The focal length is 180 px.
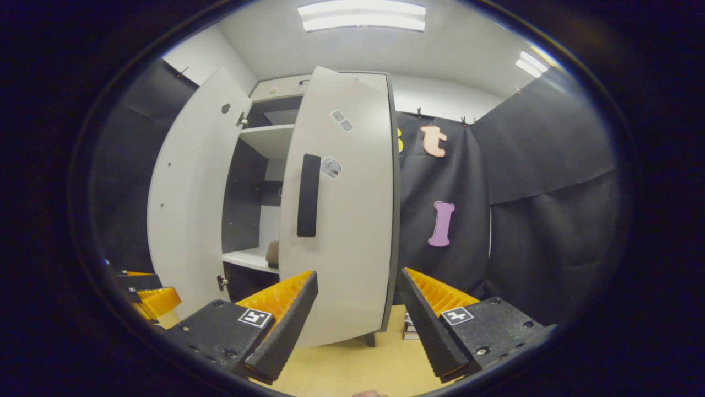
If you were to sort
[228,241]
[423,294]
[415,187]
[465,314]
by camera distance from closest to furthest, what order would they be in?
[465,314] → [423,294] → [228,241] → [415,187]

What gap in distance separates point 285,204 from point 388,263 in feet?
0.910

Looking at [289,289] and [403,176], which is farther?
[403,176]

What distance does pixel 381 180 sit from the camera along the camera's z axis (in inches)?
16.27

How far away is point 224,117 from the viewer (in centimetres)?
35.1

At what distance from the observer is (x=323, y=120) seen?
15.67 inches

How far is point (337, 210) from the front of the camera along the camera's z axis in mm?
381

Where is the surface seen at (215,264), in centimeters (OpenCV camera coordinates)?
(-38.7, 19.9, 35.3)

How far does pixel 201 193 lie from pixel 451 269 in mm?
1237

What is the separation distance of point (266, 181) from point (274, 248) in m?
0.429

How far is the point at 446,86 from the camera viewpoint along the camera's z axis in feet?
4.514

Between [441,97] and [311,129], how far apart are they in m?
1.695

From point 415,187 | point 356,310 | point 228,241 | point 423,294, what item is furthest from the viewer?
point 415,187

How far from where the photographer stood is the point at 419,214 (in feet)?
3.160

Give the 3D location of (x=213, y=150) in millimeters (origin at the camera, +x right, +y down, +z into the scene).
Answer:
(-380, -162, 346)

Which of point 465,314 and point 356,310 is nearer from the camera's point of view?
point 465,314

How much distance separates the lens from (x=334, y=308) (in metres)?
0.347

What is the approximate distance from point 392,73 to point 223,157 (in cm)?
205.8

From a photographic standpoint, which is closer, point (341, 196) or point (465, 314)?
point (465, 314)

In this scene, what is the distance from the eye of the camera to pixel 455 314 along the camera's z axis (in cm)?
6.3

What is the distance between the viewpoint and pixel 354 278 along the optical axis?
1.213 ft

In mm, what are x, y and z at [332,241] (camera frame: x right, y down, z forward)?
(-43, 94, 370)

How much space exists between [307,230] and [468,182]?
3.476ft
